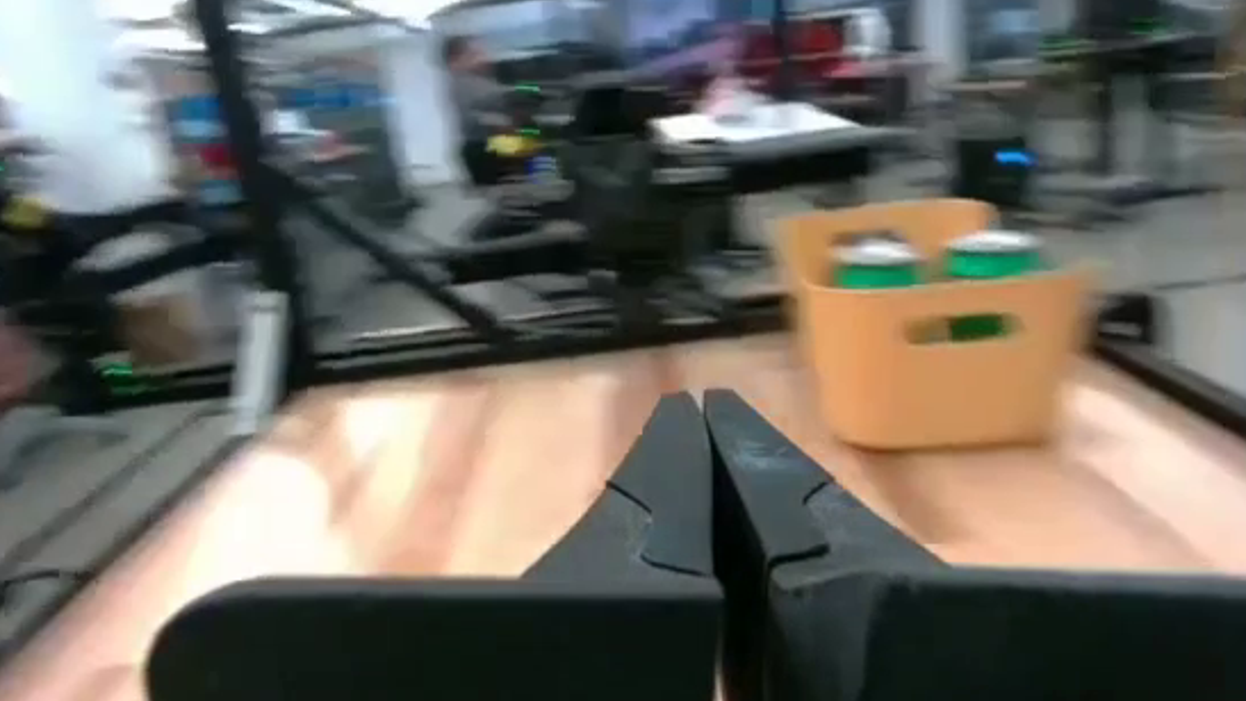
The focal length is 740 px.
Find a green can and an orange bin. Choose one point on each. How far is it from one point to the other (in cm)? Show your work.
Green can: pixel (875, 262), depth ≈ 48.9 cm
Orange bin: pixel (921, 390), depth ≈ 46.9 cm
Gap in the image plane ≈ 8.5 cm
Depth gap = 48.9 − 46.9 = 2.0 cm
Straight-line distance = √(gap in the image plane² + depth gap²) = √(8.5² + 2.0²) = 8.7 cm
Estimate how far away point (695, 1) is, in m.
1.192
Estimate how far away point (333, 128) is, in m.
4.456
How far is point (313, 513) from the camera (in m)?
0.524
